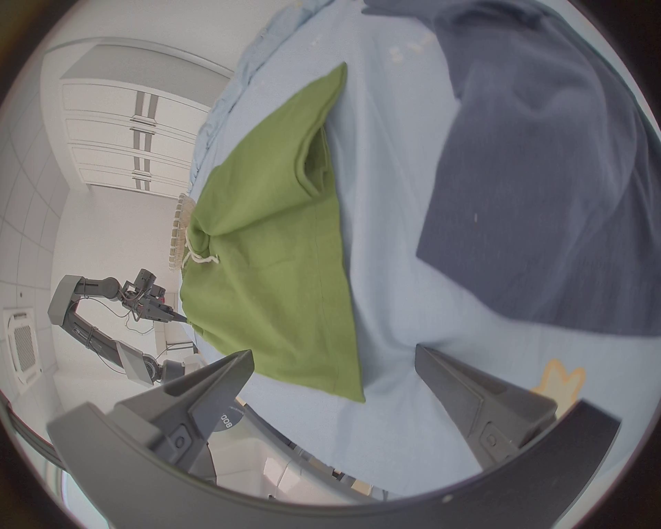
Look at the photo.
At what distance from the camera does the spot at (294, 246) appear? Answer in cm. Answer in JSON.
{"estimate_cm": 13.6}
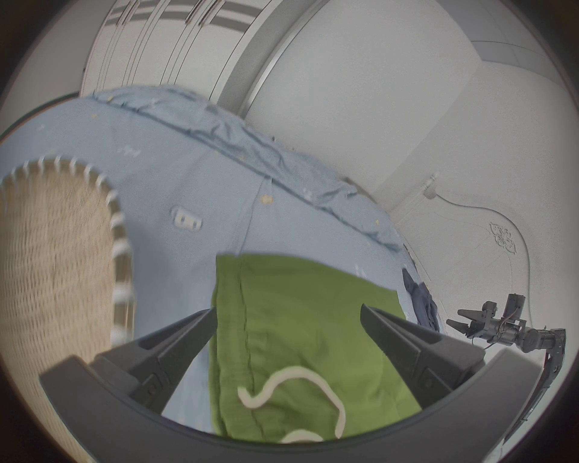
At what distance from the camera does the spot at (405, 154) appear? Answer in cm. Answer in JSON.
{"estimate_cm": 130.6}
